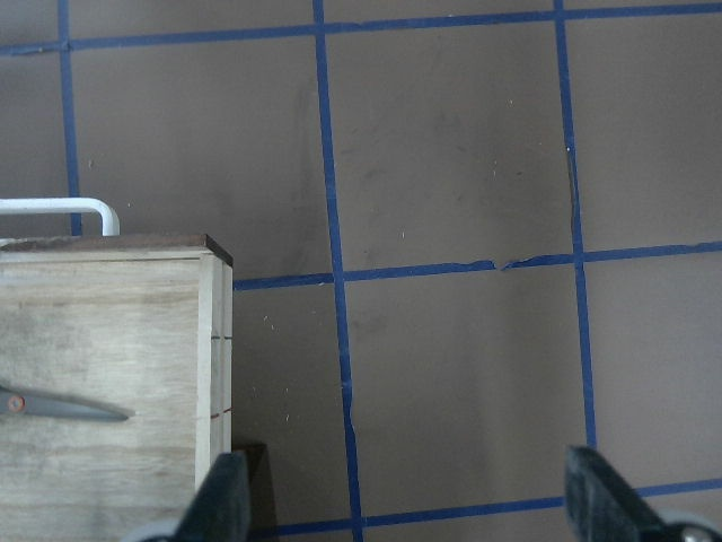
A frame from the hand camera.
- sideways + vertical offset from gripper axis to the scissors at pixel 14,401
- In the gripper's own frame, pointing the fingers straight at the scissors at pixel 14,401 calls for a shift of 267mm to the left and 58mm down.
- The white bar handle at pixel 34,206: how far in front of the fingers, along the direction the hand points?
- Around 220mm to go.
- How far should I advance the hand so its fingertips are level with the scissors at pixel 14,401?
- Approximately 210mm.
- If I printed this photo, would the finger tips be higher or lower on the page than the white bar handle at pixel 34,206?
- The finger tips are lower in the photo.
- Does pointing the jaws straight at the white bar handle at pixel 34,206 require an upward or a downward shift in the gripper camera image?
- It's up.
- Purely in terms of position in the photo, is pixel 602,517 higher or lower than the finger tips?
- Pixel 602,517 is lower in the photo.
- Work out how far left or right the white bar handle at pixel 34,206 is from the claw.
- Roughly 249mm to the left for the white bar handle at pixel 34,206.
